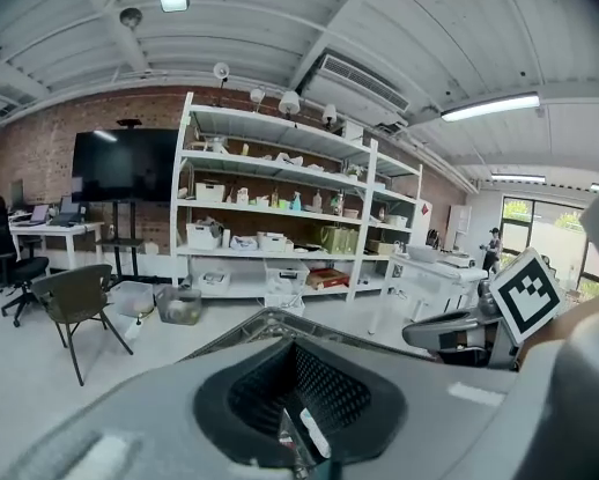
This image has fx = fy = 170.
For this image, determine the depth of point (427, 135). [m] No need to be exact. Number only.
2.7

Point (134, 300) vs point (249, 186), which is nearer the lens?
point (134, 300)

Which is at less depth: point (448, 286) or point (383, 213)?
point (448, 286)

